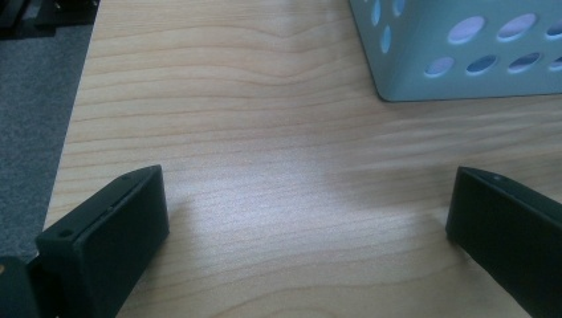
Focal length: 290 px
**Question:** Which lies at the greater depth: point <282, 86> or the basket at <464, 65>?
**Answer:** point <282, 86>

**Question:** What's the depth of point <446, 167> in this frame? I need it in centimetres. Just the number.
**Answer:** 11

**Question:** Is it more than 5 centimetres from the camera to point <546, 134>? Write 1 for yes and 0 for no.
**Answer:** 1

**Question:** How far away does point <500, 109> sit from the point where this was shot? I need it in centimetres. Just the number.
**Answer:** 13

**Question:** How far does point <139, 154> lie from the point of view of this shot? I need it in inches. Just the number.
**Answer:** 5

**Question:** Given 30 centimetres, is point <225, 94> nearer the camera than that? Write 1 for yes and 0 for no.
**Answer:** 1

